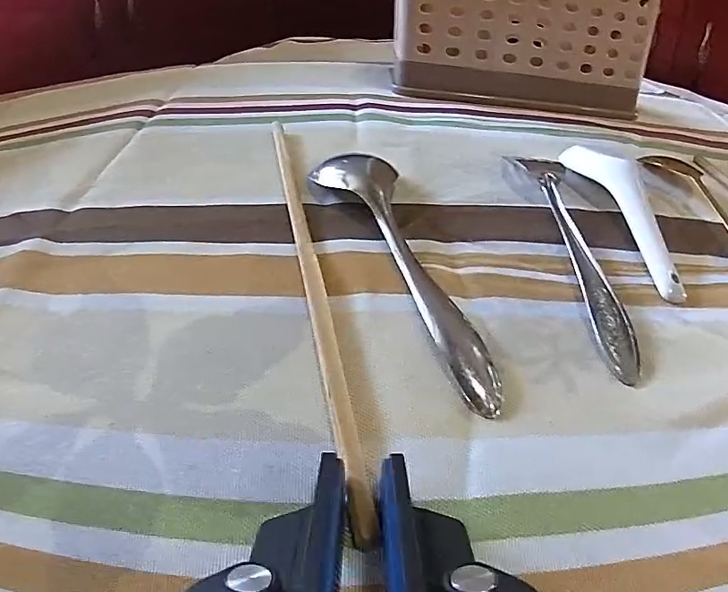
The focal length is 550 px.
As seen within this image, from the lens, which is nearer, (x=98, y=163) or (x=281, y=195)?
(x=281, y=195)

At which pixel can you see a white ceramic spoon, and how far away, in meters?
(631, 216), 0.217 meters

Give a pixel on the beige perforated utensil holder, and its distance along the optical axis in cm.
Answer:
(506,1), 30.5 cm

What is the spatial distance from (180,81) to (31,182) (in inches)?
6.32

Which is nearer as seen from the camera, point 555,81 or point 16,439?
point 16,439

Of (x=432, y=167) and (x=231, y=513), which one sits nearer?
(x=231, y=513)

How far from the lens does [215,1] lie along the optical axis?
31.74 inches

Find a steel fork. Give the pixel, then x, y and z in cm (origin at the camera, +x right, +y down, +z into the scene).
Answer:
(587, 278), at (8.0, -0.7, 18.8)

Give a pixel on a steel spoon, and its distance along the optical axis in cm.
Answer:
(408,270), 18.9 cm

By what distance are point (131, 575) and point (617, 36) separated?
0.395m

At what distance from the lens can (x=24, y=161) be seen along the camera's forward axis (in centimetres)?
27.7

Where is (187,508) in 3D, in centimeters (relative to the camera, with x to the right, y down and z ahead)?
(-4.2, 5.0, 11.9)

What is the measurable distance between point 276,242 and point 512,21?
231 mm

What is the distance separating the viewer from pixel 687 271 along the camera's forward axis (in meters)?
0.203

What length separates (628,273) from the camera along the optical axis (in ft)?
0.654

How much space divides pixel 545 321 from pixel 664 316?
0.050 m

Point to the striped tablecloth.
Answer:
(5, 332)

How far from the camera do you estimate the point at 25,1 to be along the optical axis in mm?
519

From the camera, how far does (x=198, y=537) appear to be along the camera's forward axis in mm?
113

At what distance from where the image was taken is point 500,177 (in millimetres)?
257

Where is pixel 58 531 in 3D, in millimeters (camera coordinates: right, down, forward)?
(-75, 56, 110)

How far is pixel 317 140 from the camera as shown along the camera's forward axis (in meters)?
0.283
